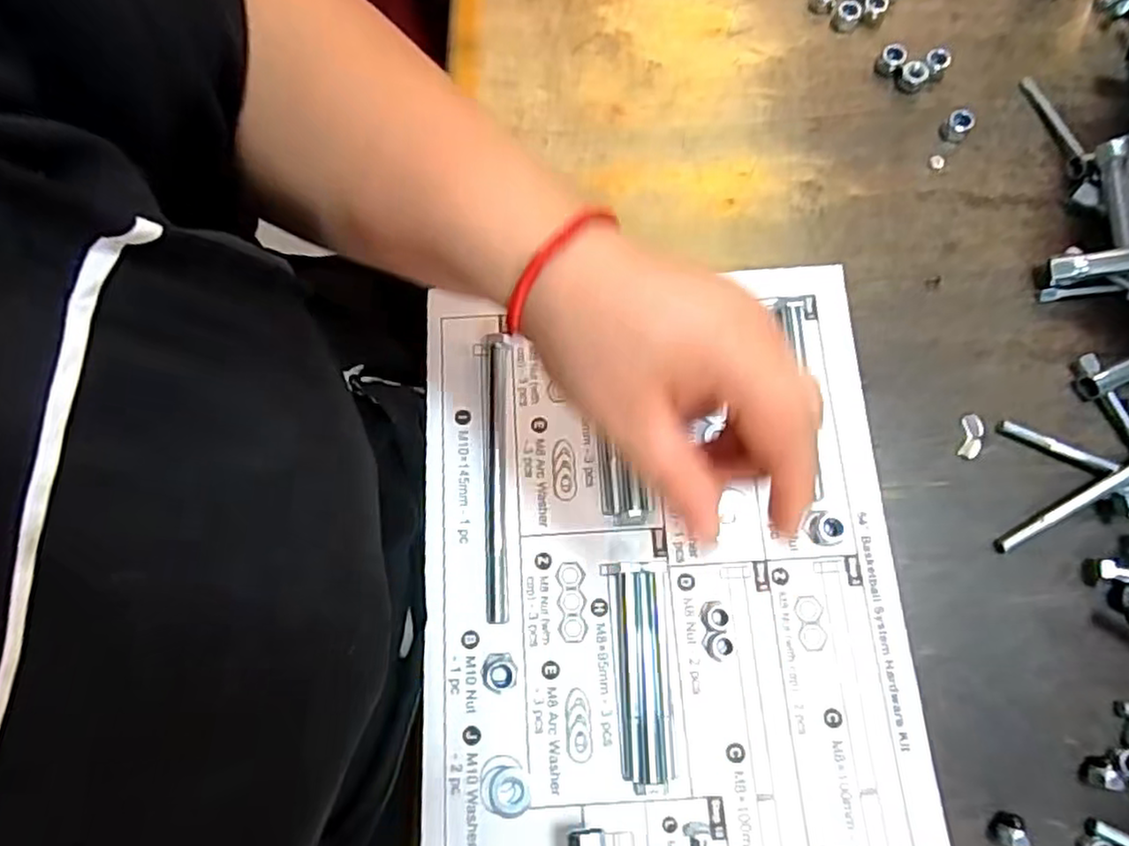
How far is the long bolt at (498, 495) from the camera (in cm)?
36.0
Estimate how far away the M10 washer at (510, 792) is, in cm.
31.7
